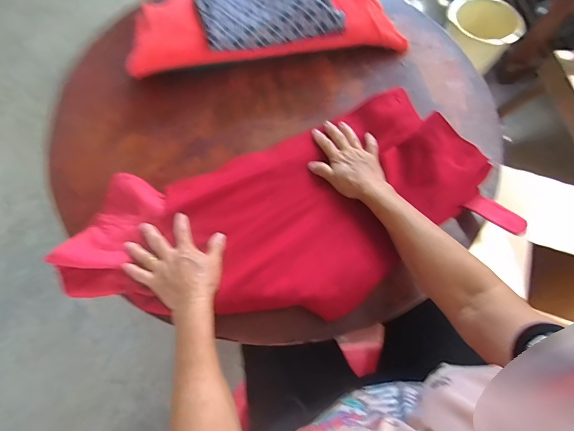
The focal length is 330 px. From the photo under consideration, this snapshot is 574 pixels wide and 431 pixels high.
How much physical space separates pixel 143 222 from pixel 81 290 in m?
0.13

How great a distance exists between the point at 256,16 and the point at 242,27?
40 mm

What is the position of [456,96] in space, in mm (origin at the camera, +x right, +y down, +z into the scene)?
(338, -236, 661)

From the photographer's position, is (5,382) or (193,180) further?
(5,382)

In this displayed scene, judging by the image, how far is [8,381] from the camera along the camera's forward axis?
95.1cm

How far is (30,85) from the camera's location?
1360 millimetres

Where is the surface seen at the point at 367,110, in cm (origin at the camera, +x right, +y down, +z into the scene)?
(14.9, -19.5, 61.4)

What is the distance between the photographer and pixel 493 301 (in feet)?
1.19

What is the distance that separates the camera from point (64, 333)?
3.396 ft

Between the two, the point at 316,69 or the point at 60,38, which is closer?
the point at 316,69

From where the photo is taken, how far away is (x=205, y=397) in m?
0.36

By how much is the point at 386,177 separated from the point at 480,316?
261 millimetres

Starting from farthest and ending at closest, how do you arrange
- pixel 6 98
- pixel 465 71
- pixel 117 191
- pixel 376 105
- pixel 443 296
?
pixel 6 98, pixel 465 71, pixel 376 105, pixel 117 191, pixel 443 296

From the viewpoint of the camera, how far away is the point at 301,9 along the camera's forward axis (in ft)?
2.01

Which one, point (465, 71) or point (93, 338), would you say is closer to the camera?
point (465, 71)

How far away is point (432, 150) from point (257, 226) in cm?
31.0

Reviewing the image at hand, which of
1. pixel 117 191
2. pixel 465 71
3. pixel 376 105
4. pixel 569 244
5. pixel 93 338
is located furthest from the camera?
pixel 93 338

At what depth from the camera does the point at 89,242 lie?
1.631ft

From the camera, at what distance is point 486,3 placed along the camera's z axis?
1.26m

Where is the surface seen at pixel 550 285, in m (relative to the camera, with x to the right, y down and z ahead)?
(0.669, 0.178, 0.844)

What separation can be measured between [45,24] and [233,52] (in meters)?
1.29

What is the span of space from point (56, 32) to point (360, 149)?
155.1 cm

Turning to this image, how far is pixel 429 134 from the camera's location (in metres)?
0.55
